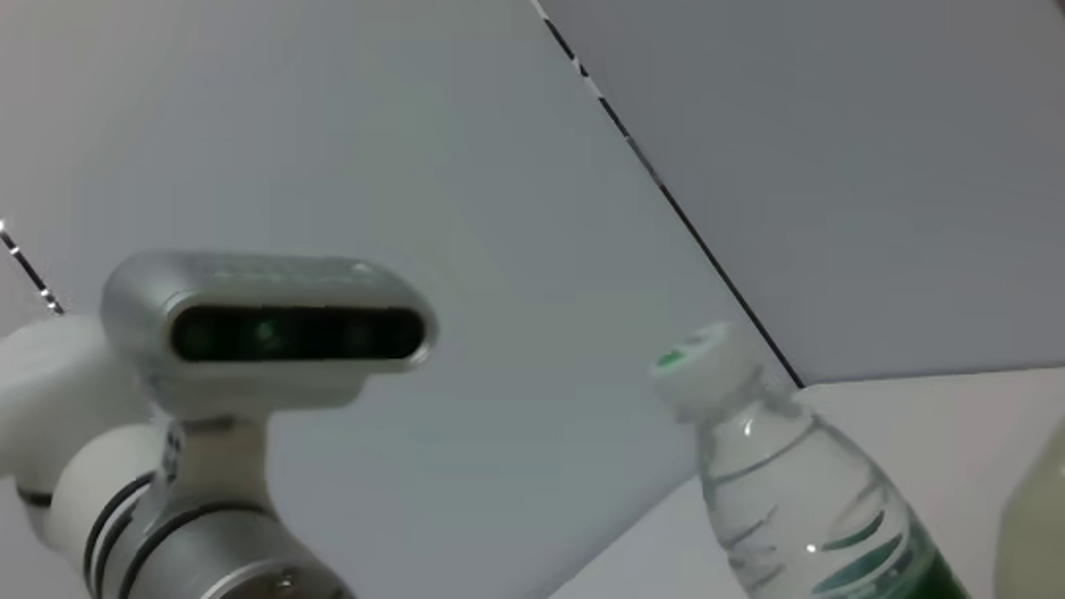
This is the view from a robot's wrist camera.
After a quarter turn clockwise of the image, which of the white cap located at (x=711, y=367) or the bottle located at (x=833, y=556) lies closer to the right edge?
The white cap
Taking x to grow rightward, would the offset dx = x_centre - x_object for the bottle located at (x=833, y=556) be negative or positive?
Negative
If each object's y is its pixel distance from the top edge of the image, which is farther from zero, the white cap located at (x=711, y=367) or the bottle located at (x=833, y=556)?
The bottle
